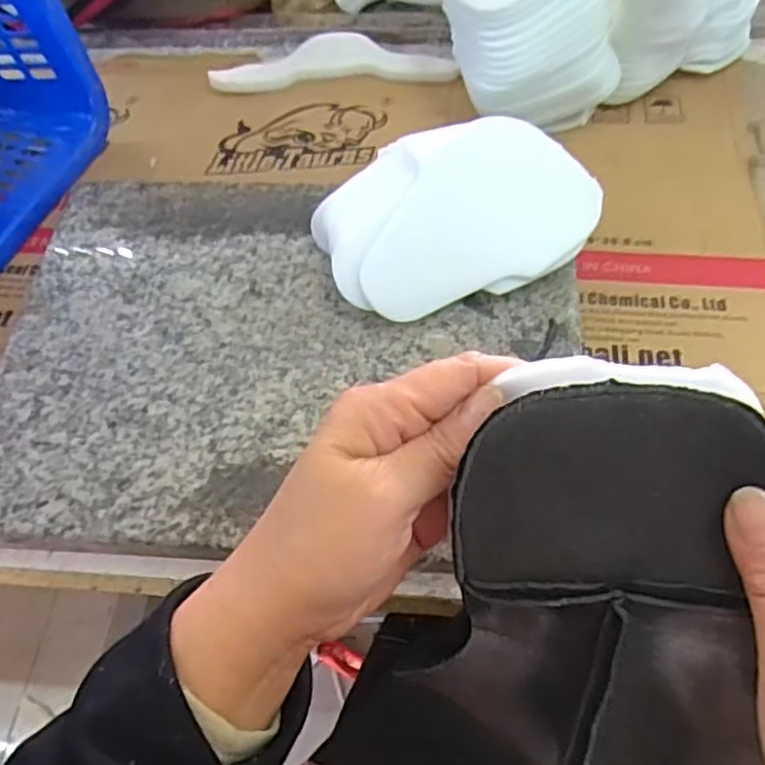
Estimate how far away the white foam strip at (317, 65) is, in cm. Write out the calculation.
Edge pixels: (208, 72), (453, 58)
True span ≈ 23.5 cm
Span in the image = sqrt((453 - 208)^2 + (72 - 58)^2) = 245 px
Focal length ≈ 690 px
Depth = focal length * true span / span in the image = 690 * 23.5 / 245 = 66.2 cm
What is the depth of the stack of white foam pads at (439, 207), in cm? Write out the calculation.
Edge pixels: (331, 271), (602, 190)
True span ≈ 19.5 cm
Span in the image = sqrt((602 - 331)^2 + (271 - 190)^2) = 283 px
Depth = focal length * true span / span in the image = 690 * 19.5 / 283 = 47.5 cm
